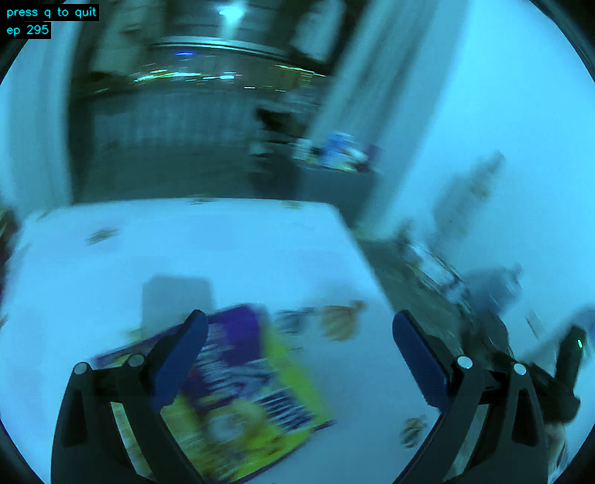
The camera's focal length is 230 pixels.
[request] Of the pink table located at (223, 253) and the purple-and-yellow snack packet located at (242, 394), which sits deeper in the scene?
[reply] the pink table
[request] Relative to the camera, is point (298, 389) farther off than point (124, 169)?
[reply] nope
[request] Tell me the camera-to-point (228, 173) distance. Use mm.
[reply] 1656 mm
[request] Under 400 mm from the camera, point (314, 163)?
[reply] nope
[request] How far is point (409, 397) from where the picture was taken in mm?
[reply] 245 mm
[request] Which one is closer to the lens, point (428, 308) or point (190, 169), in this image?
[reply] point (428, 308)
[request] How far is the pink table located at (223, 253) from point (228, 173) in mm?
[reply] 1500 mm
